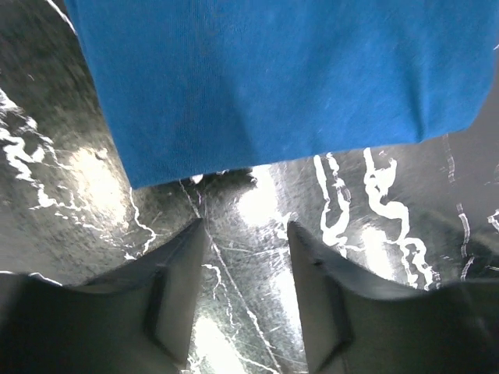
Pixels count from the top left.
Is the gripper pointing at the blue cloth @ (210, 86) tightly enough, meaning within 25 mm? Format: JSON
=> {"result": false}
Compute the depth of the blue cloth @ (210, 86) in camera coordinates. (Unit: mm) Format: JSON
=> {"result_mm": 132}
